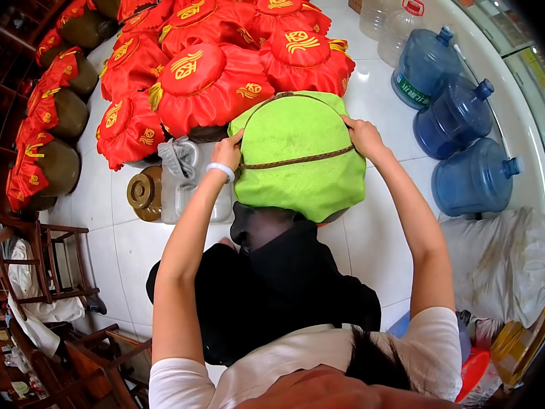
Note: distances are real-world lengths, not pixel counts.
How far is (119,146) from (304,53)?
687mm

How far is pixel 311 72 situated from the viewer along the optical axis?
0.50 meters

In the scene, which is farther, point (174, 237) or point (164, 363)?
point (174, 237)

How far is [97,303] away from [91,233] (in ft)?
1.45

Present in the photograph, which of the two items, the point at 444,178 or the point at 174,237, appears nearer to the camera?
the point at 174,237

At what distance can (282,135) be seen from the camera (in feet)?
1.40

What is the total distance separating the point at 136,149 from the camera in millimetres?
615

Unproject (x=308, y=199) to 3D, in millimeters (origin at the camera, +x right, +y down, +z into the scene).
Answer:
(74, -11, 420)

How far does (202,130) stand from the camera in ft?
1.78

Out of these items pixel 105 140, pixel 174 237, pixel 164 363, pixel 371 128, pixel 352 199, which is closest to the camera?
pixel 164 363

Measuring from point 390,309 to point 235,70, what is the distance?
1007mm

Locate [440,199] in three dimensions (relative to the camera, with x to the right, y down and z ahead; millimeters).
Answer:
(714, -22, 675)

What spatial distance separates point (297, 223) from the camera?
1.204 feet

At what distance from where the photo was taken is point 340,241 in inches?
30.69

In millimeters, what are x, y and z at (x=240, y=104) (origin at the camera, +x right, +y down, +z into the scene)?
(-83, -266, 509)

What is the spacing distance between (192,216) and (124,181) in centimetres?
91.1

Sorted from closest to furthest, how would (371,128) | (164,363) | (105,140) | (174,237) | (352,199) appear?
1. (164,363)
2. (174,237)
3. (371,128)
4. (352,199)
5. (105,140)

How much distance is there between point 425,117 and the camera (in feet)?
2.09

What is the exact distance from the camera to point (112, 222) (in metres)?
0.91

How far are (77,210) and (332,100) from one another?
157.7 centimetres

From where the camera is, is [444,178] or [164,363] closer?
[164,363]

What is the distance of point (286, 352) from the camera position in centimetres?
24.8

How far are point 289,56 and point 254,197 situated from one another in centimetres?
42.0
